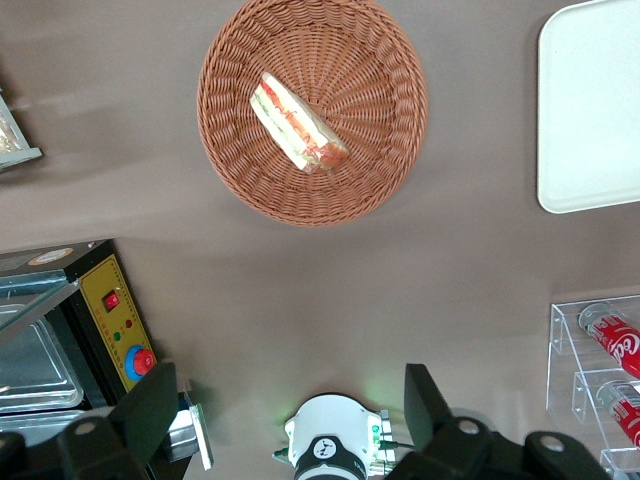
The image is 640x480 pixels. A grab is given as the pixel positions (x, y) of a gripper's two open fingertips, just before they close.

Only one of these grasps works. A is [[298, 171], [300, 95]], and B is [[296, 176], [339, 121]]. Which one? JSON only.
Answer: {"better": "B", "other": "slips"}

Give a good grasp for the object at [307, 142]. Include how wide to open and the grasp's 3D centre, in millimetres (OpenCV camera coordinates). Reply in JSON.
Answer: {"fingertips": [[274, 156], [319, 105]], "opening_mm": 82, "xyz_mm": [-31, -135, 460]}

